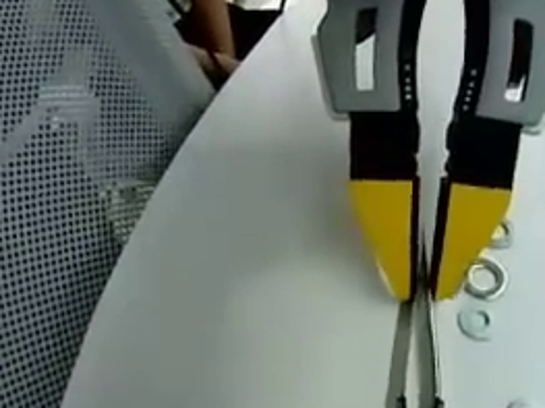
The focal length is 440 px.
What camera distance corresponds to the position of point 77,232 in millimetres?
229

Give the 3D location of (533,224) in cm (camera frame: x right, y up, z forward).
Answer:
(11.4, -0.7, 16.9)

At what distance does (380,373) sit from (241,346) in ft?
0.17

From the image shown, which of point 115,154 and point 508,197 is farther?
point 115,154

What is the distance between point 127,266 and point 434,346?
0.14m

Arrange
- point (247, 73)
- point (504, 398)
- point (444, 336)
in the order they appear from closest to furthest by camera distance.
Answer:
point (504, 398) < point (444, 336) < point (247, 73)

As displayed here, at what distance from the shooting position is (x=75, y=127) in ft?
0.74

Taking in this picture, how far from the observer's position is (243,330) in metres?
0.16

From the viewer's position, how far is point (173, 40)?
0.25 m

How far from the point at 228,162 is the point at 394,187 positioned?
0.11 m

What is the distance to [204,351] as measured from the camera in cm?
15.7

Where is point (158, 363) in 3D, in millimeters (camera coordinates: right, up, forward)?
(-47, -57, 157)

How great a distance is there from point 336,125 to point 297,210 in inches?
2.50

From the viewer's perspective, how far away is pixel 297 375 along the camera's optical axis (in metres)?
0.14

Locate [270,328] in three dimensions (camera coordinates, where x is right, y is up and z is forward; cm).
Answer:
(-0.2, -4.5, 15.8)

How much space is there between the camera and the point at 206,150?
0.24 meters

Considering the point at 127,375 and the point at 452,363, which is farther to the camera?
the point at 127,375

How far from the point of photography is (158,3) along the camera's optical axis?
0.24 m

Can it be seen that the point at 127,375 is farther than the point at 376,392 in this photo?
Yes

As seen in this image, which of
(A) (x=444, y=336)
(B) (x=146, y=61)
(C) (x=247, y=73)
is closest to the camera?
(A) (x=444, y=336)

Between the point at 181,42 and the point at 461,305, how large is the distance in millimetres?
219

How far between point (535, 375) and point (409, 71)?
0.11 meters

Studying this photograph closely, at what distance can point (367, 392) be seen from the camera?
134mm
